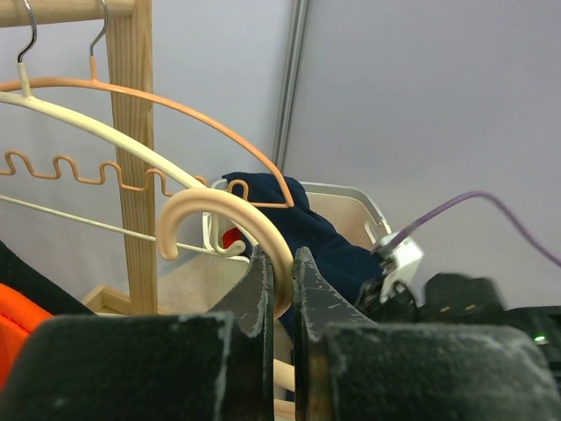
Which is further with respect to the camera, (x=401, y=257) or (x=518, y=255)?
(x=518, y=255)

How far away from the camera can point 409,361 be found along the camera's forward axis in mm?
31

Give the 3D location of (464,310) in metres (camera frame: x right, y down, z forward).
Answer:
(0.163, 0.090, 0.309)

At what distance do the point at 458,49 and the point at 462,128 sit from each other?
0.145m

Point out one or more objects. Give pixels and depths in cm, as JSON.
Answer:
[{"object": "hook", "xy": [223, 206], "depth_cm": 12.4}]

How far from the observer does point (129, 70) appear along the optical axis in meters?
0.364

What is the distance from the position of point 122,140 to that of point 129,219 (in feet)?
0.858

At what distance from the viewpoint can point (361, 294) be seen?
0.438 meters

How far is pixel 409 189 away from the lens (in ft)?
2.549

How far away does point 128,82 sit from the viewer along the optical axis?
372 millimetres

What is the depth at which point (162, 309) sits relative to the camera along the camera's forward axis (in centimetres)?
65.1

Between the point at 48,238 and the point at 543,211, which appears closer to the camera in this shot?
the point at 48,238

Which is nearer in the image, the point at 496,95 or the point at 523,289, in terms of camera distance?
the point at 496,95

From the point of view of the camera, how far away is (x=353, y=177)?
860 mm

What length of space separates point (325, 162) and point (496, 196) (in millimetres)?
398

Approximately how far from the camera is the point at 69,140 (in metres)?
0.526

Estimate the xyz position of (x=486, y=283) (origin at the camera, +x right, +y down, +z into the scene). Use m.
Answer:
(0.193, 0.069, 0.324)

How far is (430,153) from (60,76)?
67.3 centimetres
